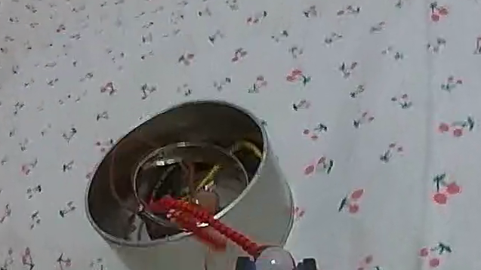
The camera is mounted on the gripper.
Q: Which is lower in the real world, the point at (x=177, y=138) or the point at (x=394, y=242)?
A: point at (x=394, y=242)
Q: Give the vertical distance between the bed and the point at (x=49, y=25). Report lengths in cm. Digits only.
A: 4.4
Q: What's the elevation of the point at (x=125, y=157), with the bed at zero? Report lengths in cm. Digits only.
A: 3.9
